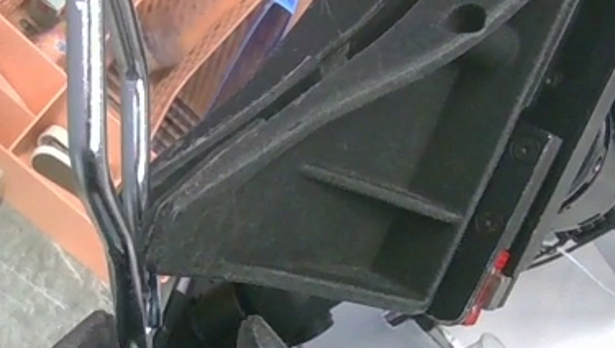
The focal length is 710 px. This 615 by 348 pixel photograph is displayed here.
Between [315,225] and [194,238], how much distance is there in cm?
3.3

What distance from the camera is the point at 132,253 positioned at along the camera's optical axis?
0.381 feet

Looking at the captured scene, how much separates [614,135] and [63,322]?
1.363ft

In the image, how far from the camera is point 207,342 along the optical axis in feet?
1.947

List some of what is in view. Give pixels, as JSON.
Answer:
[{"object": "clip", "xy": [87, 89]}]

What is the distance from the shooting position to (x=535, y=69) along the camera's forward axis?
165 millimetres

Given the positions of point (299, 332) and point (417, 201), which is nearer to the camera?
point (417, 201)

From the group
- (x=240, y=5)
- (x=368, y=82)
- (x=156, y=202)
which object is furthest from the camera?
(x=240, y=5)

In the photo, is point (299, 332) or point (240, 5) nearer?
point (299, 332)

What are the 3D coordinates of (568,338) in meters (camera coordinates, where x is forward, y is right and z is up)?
(1.220, 0.426, -0.276)

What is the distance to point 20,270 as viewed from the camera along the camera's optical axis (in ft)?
1.681

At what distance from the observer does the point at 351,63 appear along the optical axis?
0.145 meters

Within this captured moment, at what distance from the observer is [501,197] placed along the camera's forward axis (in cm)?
16.9

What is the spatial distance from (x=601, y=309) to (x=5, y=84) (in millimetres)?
994

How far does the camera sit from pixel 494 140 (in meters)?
0.166

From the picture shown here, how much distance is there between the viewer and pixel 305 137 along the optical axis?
13.5 cm

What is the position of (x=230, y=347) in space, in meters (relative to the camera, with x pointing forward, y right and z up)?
(0.598, -0.067, -0.149)

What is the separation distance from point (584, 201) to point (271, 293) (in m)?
0.340
